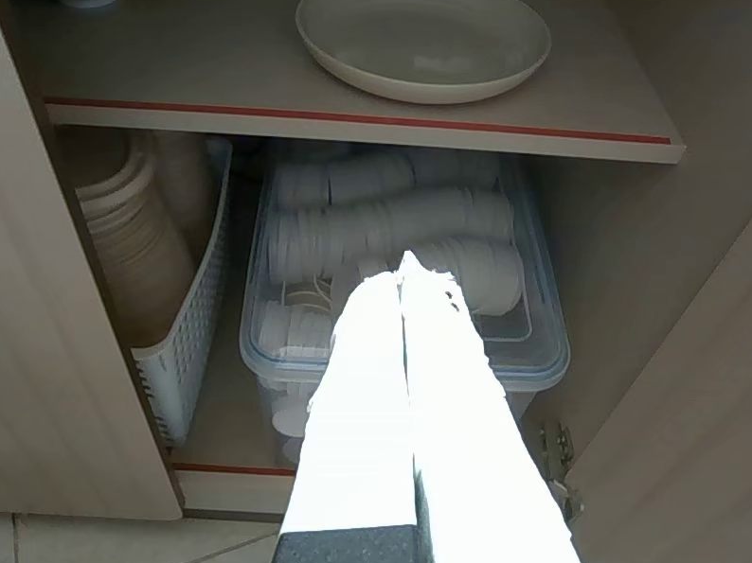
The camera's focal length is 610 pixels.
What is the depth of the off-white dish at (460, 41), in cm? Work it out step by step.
Real size: about 19.7 cm
Opposite edges: (303, 41), (550, 41)
Size in pixels = 550 - 303 = 247 px
Distance from the camera = focal length * real size / size in pixels = 610 * 19.7 / 247 = 48.7 cm
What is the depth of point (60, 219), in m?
0.35
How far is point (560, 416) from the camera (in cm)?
63.7
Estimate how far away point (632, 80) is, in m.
0.49
